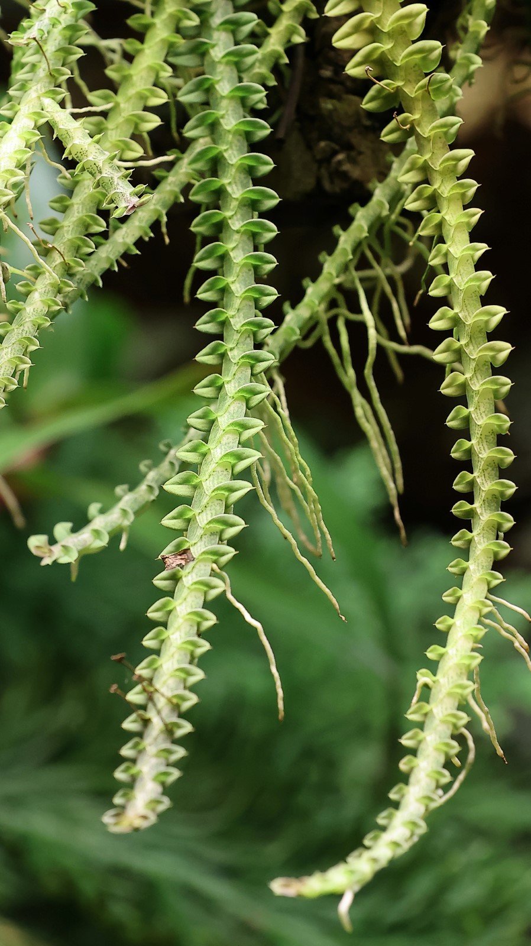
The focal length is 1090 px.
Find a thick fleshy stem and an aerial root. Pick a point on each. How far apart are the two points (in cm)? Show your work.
Thick fleshy stem: at (107, 518), depth ≈ 26.0 cm
Aerial root: at (287, 534), depth ≈ 24.4 cm
Difference across the image ≈ 4.3 cm
Depth difference = 26.0 - 24.4 = 1.6 cm
Distance = sqrt(difference across the image^2 + depth difference^2) = sqrt(4.3^2 + 1.6^2) = 4.6 cm
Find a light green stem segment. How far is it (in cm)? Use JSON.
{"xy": [94, 161], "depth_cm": 23.2}
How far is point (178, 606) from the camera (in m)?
0.229
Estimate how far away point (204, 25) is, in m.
0.264
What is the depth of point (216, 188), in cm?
25.1
